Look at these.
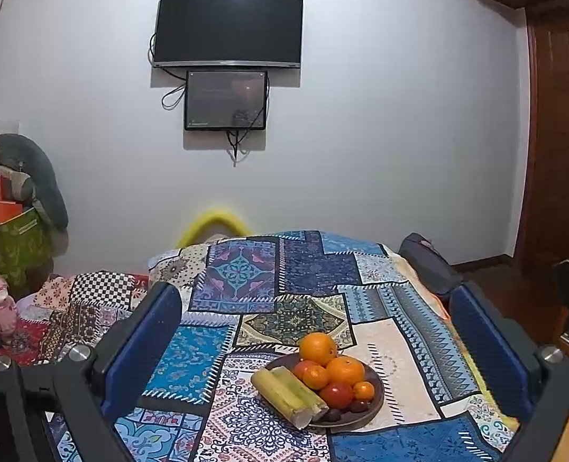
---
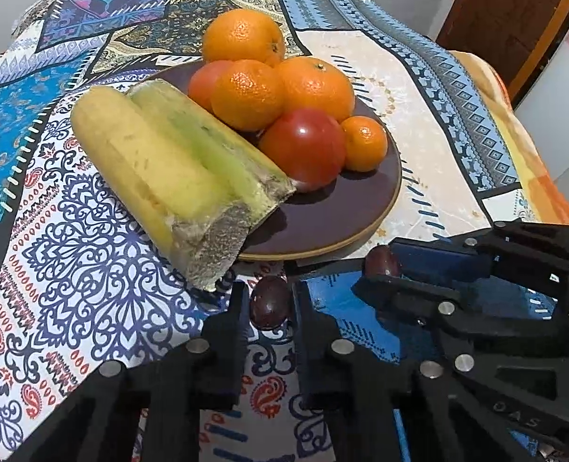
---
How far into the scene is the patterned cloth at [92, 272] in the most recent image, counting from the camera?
About 0.12 m.
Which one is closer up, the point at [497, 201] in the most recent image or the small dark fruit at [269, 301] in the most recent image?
The small dark fruit at [269, 301] in the most recent image.
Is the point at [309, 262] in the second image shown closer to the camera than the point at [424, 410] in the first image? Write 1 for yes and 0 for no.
1
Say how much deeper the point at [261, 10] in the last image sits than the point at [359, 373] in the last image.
About 0.23 m.
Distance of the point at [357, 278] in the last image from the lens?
About 0.14 m.
